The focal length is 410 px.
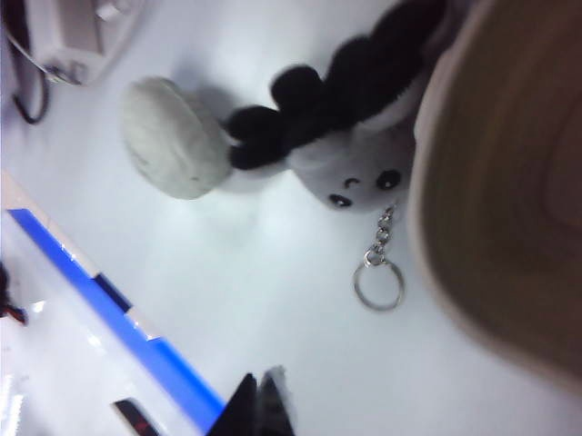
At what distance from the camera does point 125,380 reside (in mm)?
340

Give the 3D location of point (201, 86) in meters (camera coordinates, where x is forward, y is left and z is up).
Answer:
(0.253, 0.058, 0.080)

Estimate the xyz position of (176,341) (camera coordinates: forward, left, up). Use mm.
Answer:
(295, 85, -89)

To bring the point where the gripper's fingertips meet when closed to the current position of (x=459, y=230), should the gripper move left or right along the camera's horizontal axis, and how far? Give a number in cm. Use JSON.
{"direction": "right", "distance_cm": 5.6}

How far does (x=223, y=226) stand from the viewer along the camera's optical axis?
255mm

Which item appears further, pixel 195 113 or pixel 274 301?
pixel 274 301

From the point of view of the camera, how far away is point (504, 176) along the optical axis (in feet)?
0.451

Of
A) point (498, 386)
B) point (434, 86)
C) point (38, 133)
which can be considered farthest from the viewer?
point (38, 133)

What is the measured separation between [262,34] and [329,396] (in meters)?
0.197

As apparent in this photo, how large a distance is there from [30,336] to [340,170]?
445mm

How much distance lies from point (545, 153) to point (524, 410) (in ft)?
0.333

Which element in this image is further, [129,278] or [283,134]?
[129,278]

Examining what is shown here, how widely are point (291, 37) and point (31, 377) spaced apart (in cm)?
45.3

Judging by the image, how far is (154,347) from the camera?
1.025 ft

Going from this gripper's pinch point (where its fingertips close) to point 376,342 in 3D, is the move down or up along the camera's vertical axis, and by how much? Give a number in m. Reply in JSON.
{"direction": "down", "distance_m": 0.024}

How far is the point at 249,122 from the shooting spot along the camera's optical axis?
0.535 feet

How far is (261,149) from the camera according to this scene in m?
0.147

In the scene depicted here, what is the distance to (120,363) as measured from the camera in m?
0.342

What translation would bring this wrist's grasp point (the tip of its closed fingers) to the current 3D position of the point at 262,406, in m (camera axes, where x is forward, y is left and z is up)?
(-0.011, -0.002, -0.002)

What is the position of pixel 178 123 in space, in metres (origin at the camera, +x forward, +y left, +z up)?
(0.208, 0.059, 0.047)

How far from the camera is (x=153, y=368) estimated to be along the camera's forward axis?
316mm

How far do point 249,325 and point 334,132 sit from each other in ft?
0.523

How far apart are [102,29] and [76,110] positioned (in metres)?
0.072

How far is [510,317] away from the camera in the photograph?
0.110 metres

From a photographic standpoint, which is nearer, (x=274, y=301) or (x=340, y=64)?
(x=340, y=64)

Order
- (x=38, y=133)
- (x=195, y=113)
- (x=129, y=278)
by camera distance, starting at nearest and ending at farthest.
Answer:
1. (x=195, y=113)
2. (x=129, y=278)
3. (x=38, y=133)

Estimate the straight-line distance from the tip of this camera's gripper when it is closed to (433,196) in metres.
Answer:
0.065
